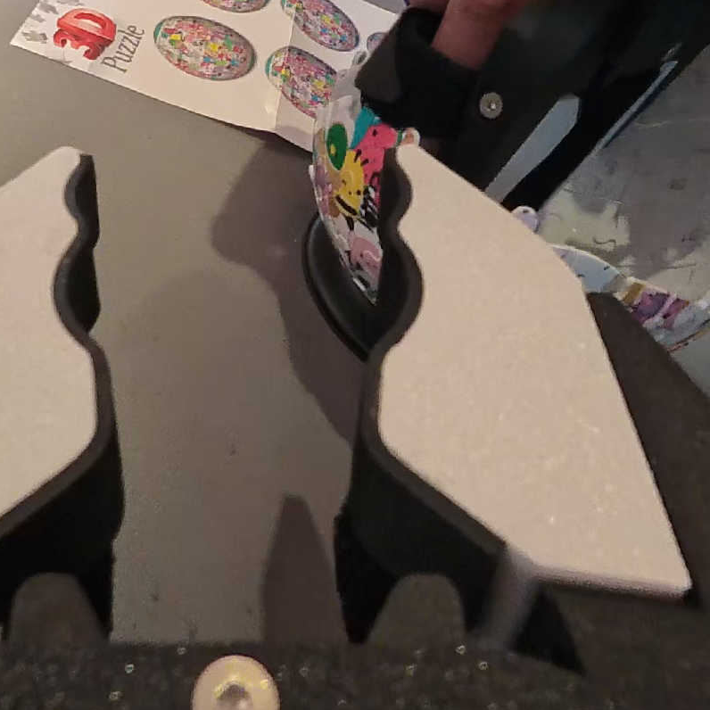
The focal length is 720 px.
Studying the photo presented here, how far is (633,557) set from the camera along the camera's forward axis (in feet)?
0.234

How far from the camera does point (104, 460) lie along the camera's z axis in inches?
2.85

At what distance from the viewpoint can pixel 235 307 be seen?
0.730 feet

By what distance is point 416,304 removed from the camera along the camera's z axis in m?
0.092

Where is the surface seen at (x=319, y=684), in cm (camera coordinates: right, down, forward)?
(-0.3, 2.2, 5.6)

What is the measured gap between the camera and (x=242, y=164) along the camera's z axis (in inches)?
10.16

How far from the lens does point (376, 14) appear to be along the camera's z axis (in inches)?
14.63

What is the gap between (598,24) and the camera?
145mm

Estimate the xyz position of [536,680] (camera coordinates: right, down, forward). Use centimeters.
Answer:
(1.2, 2.1, 5.8)

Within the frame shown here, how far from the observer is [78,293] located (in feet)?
0.312

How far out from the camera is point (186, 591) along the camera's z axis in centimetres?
17.5
